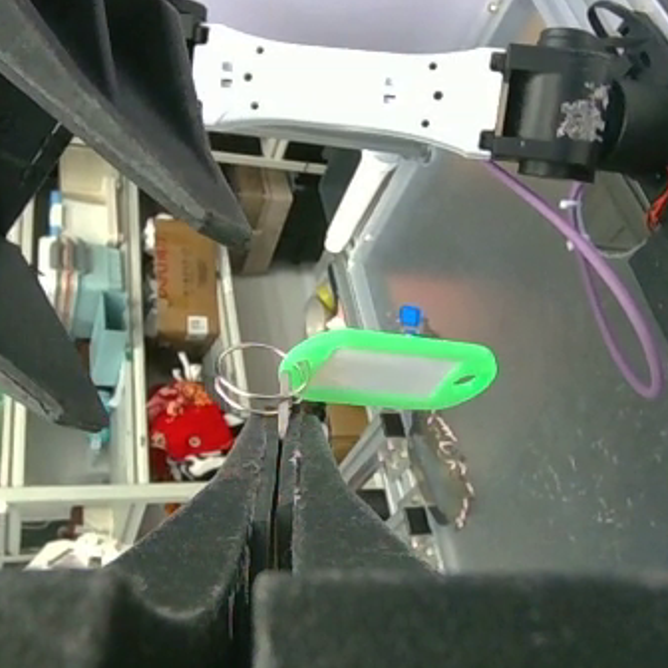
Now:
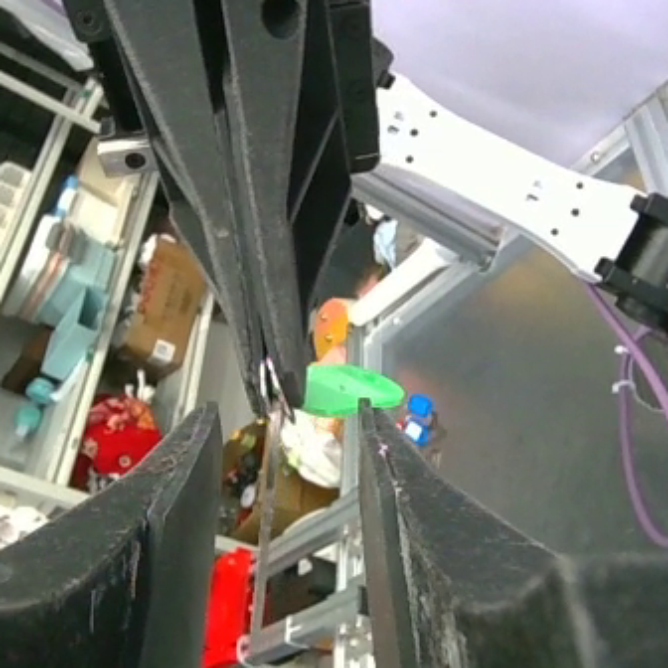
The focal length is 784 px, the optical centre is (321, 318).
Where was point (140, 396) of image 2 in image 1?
[188, 376]
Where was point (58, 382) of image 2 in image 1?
[111, 389]
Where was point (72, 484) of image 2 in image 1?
[155, 478]
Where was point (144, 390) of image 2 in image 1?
[190, 370]
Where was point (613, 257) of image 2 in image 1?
[493, 126]
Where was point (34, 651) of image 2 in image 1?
on the gripper
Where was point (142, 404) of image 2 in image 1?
[192, 383]
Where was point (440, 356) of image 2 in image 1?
[414, 261]
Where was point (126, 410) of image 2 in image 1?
[179, 394]
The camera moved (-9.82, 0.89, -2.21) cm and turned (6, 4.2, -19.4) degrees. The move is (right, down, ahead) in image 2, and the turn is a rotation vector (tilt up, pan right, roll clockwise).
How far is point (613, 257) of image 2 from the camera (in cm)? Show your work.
Match in image 1: (493, 126)
Lens distortion: small
With the camera's turn undone = (493, 126) rotated by (-6, -4.2, 19.4) degrees = (471, 268)
Shift in x = 471 - 613 = -142 px
Pixels from centre = 471 - 321 = 150 px
Depth = (focal length * move right - pixels from centre * move ahead) / shift = (784 * (-9.82) - 150 * (-2.21)) / (-142) = (-7698.88 - (-331.5)) / (-142) = -7367.38 / (-142) = 51.9 cm
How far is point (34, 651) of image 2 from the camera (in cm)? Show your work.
Match in image 1: it moves with the camera, so can't triangulate
Depth: about 4.8 cm
